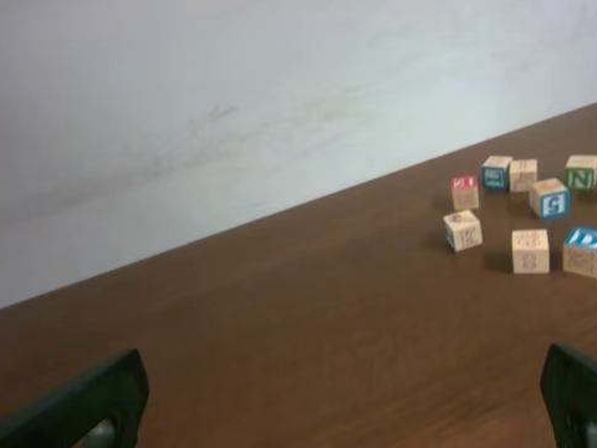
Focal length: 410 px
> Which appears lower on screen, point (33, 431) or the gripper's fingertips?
Point (33, 431)
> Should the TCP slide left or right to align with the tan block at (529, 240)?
Right
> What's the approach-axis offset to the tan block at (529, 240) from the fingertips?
26.2 centimeters
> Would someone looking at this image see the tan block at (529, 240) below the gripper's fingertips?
No
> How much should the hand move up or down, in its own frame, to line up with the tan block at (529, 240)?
Down by 10.7 centimeters
